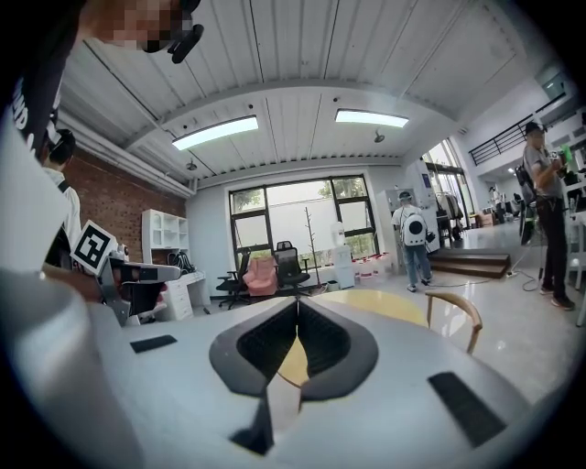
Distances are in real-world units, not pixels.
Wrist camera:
distance from point [271, 112] to point [228, 152] is roughly 4 ft
Between point [358, 239] and point [271, 279], the one lying at greater depth is point [358, 239].
The distance between the lens and point [225, 201] is 10 ft.
As the crow flies, point [271, 279] to point [272, 255] is 3 ft.
The picture puts point [176, 200] at a depth of 9 ft.
From the viewpoint of this photo, point [272, 255] is 10 ft away.
